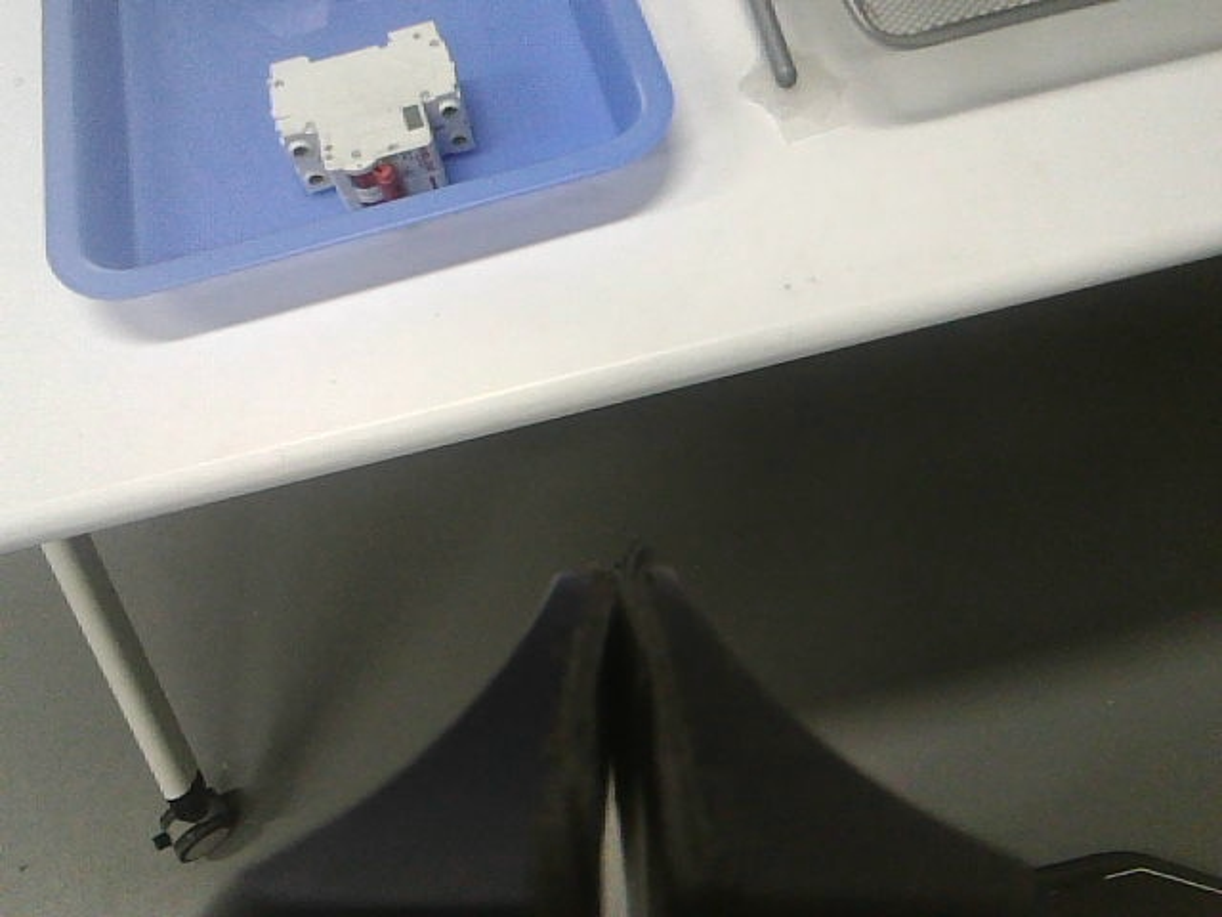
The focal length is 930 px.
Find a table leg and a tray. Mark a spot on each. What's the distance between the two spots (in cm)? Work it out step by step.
Table leg: at (121, 690), depth ≈ 92.2 cm
Tray: at (631, 134), depth ≈ 37.9 cm
Gap across the image ≈ 61.8 cm
Depth gap = 92.2 − 37.9 = 54.3 cm
Total distance = √(gap across the image² + depth gap²) = √(61.8² + 54.3²) = 82.3 cm
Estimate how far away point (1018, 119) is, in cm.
40.1
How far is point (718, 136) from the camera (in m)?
0.414
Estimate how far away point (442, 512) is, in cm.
119.7
